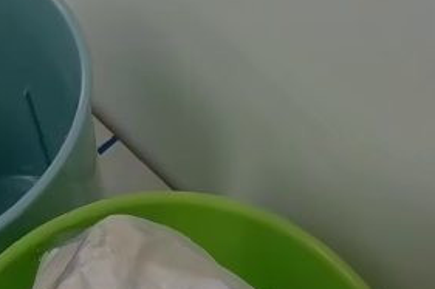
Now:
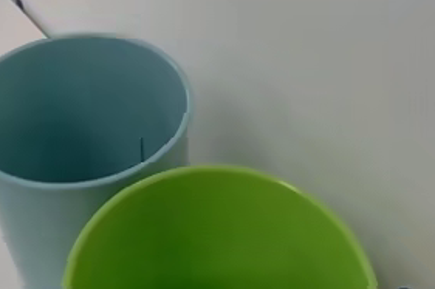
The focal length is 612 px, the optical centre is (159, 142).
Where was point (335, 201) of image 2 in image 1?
[313, 170]
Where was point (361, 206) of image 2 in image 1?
[354, 181]
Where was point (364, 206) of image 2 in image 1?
[359, 183]
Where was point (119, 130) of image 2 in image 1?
out of view
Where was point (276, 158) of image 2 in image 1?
[222, 105]
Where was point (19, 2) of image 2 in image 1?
out of view
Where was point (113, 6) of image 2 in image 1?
out of view
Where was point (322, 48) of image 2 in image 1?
out of view
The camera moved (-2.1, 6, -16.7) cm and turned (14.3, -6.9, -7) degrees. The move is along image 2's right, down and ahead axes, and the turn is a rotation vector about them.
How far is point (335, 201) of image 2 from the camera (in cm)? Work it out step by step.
Match in image 1: (313, 170)
Lens distortion: small
With the camera's turn undone = (313, 170) rotated by (-14.3, 6.9, 7) degrees = (389, 358)
Shift in y = 358 - 201 = 157 px
Pixels from centre = 358 - 142 = 216 px
Depth = (focal length × move down - pixels from centre × move ahead) / shift = (612 × 6 - 216 × (-16.7)) / 157 = (3672 - (-3607.2)) / 157 = 7279.2 / 157 = 46.4 cm
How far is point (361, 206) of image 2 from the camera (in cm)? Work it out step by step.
Match in image 1: (354, 181)
Lens distortion: small
With the camera's turn undone = (354, 181) rotated by (-14.3, 6.9, 7) degrees = (436, 378)
Shift in y = 378 - 206 = 172 px
Pixels from centre = 378 - 142 = 236 px
Depth = (focal length × move down - pixels from centre × move ahead) / shift = (612 × 6 - 236 × (-16.7)) / 172 = (3672 - (-3941.2)) / 172 = 7613.2 / 172 = 44.3 cm
